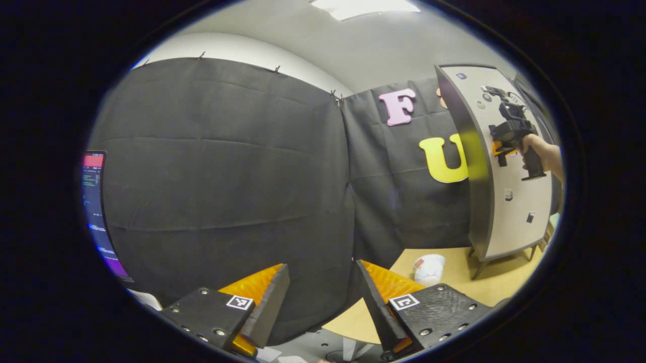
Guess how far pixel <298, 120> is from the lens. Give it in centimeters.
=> Around 90.6 centimeters
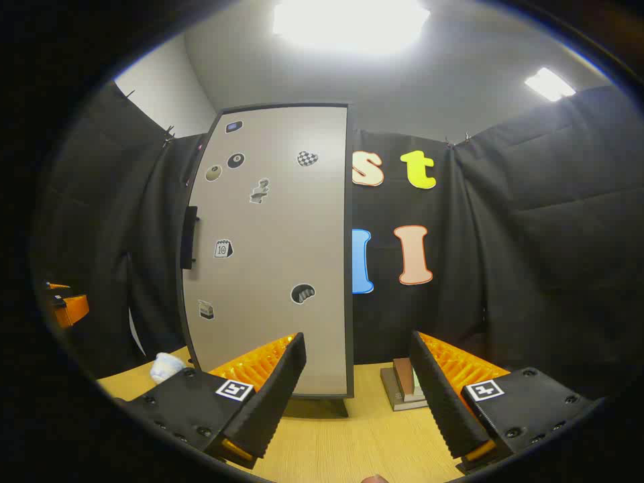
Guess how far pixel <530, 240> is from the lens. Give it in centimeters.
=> Around 51.4 centimeters
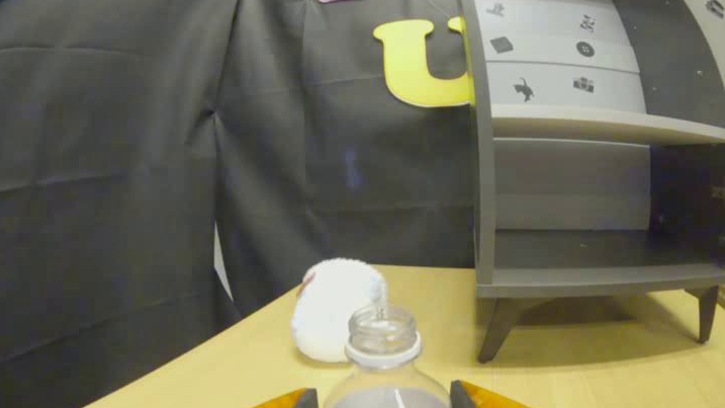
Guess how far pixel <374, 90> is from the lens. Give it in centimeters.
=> Around 83.0 centimeters
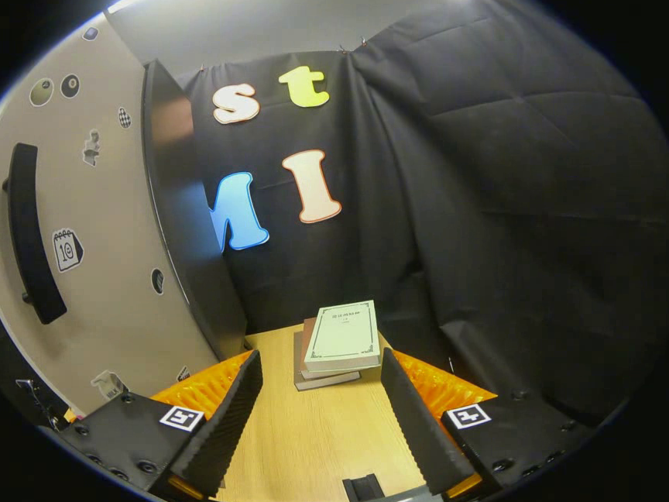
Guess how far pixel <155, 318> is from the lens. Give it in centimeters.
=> Around 26.8 centimeters
